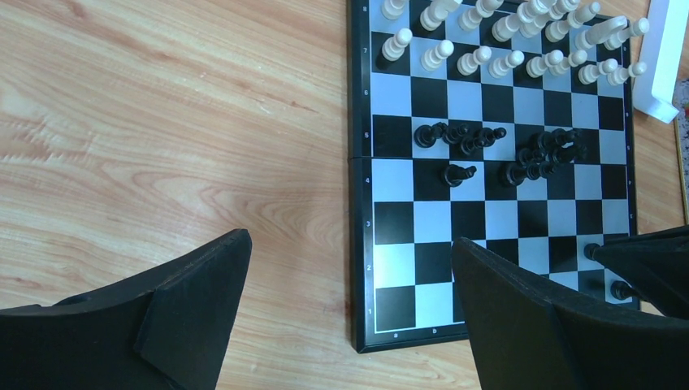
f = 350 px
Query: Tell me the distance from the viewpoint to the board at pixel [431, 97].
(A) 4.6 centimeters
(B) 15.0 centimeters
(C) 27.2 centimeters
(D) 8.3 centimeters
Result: (C) 27.2 centimeters
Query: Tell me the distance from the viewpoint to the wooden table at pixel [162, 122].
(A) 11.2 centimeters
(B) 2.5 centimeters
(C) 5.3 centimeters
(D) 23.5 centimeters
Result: (D) 23.5 centimeters
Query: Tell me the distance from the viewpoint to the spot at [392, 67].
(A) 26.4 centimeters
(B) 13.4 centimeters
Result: (A) 26.4 centimeters
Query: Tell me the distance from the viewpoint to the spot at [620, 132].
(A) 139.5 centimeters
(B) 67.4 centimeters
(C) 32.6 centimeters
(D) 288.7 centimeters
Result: (C) 32.6 centimeters
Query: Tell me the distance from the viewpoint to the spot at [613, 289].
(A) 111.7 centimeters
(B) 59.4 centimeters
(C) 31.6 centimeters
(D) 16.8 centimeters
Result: (C) 31.6 centimeters
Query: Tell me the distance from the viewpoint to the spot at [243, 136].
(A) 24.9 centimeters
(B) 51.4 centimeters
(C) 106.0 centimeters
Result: (A) 24.9 centimeters
